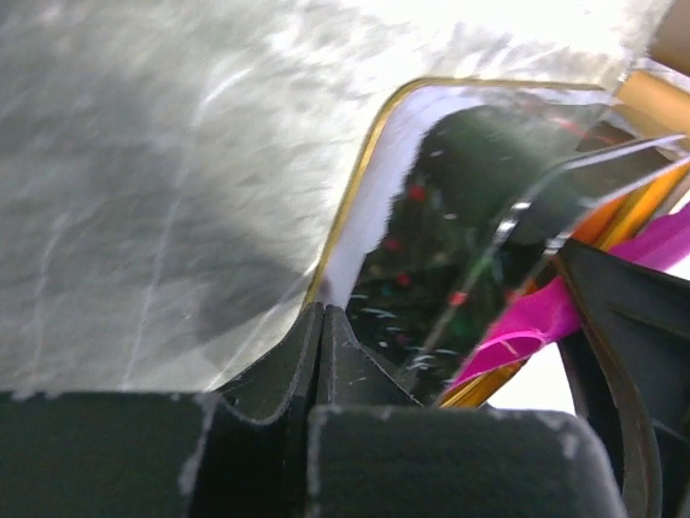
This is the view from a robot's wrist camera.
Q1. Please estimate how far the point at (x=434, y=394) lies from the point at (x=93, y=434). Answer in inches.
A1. 4.6

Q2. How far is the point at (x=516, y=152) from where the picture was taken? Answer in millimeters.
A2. 114

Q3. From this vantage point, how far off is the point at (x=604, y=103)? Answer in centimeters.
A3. 21.1

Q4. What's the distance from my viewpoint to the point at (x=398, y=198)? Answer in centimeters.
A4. 13.4

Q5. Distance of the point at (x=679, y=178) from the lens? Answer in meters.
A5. 0.231

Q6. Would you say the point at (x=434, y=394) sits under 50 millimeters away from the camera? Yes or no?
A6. No

